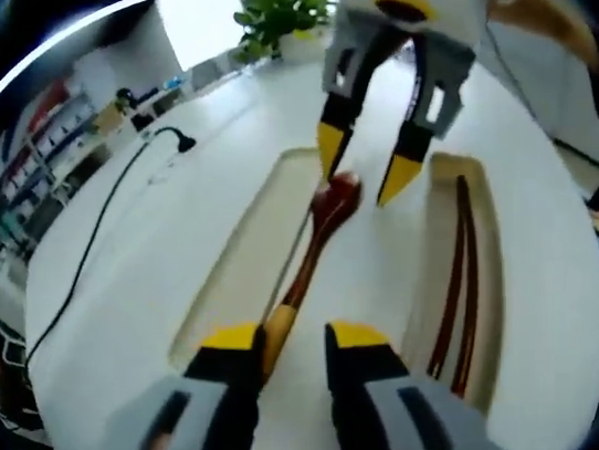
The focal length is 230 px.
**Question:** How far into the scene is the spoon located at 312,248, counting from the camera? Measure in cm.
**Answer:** 16.1 centimeters.

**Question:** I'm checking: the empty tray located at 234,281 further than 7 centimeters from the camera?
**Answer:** Yes.

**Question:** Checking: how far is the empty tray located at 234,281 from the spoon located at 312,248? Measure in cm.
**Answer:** 6.1 centimeters.

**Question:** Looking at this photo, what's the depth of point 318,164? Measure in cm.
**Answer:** 22.9 centimeters.

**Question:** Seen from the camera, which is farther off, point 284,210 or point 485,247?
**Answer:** Point 284,210.

